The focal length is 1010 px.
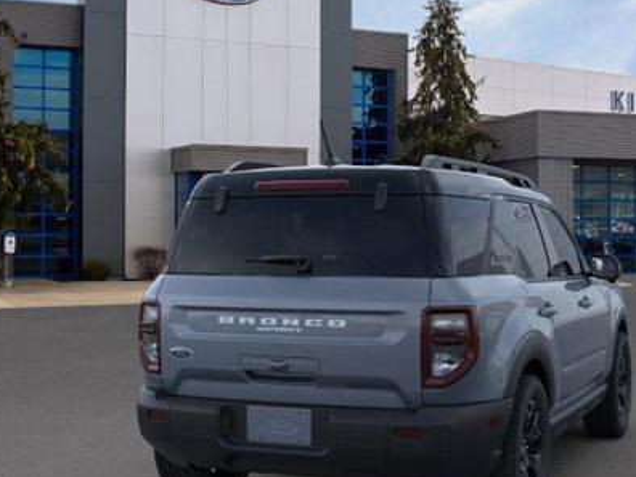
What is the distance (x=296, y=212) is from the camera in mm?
5080

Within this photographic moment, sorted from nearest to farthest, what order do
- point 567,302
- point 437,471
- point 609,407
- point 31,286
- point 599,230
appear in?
point 437,471 → point 567,302 → point 609,407 → point 31,286 → point 599,230

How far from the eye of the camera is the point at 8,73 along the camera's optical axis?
97.4 feet

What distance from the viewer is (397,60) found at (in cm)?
3634

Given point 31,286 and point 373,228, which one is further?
point 31,286

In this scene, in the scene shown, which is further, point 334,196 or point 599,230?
point 599,230

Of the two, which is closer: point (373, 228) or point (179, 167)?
point (373, 228)

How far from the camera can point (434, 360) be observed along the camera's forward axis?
4616 mm

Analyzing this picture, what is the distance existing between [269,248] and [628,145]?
29.4 meters

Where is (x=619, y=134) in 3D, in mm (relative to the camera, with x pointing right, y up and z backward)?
(9714, 3369, -32314)

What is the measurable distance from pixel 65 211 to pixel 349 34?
36.2 feet

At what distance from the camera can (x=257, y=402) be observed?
4881 millimetres

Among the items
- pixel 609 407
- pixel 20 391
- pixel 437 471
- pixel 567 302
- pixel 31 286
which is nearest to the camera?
pixel 437 471

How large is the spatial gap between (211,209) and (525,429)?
1999 millimetres

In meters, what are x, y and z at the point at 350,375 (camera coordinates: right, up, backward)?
(0.15, -0.63, -4.70)

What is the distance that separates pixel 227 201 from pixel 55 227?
2727 centimetres

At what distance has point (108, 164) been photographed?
1220 inches

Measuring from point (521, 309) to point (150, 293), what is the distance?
1.92 m

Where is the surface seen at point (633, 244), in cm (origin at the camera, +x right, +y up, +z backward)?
(1082, -22, -3432)

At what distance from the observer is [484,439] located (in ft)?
15.3

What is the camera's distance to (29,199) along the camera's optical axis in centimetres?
2813

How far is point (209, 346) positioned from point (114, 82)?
27.1 metres

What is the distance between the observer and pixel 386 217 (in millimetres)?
4901
